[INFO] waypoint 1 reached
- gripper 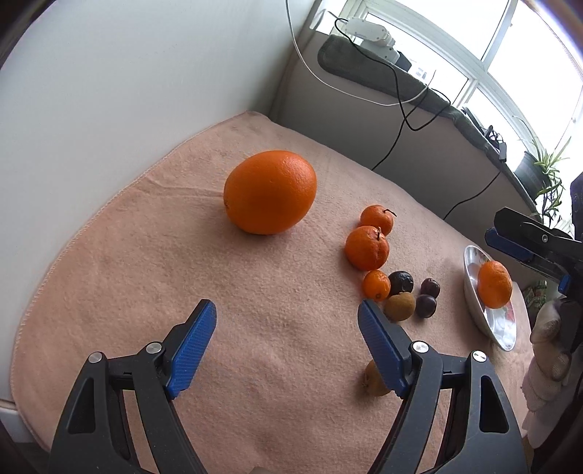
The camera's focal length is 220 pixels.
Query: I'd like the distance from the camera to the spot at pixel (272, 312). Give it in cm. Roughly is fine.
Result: 14 cm
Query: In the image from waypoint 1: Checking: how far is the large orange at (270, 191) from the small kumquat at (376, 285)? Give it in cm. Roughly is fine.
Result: 11 cm
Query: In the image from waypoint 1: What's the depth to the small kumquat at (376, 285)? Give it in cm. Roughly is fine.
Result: 17 cm
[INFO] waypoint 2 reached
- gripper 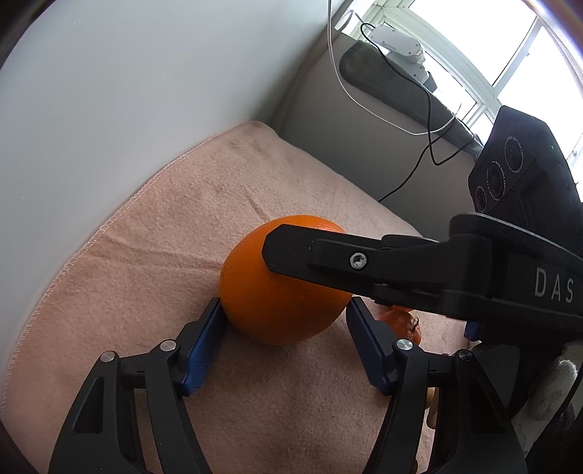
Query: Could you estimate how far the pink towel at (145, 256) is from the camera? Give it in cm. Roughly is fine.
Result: 11 cm
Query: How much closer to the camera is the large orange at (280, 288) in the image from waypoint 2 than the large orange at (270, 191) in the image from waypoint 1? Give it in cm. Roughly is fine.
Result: 6 cm
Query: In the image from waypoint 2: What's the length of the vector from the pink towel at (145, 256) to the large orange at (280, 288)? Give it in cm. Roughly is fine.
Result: 8 cm
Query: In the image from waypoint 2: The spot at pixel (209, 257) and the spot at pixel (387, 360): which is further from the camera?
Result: The spot at pixel (209, 257)
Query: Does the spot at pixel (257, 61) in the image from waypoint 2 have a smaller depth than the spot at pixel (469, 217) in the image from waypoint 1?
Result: Yes
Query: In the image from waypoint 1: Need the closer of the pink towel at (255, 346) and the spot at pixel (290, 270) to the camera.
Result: The pink towel at (255, 346)
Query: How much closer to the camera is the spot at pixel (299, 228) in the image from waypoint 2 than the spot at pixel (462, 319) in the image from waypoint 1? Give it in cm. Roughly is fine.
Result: 12 cm
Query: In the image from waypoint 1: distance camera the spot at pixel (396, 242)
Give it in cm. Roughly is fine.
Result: 24 cm
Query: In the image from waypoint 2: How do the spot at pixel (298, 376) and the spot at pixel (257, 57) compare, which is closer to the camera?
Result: The spot at pixel (298, 376)
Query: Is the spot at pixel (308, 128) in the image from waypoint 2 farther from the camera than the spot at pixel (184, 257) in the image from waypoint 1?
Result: Yes
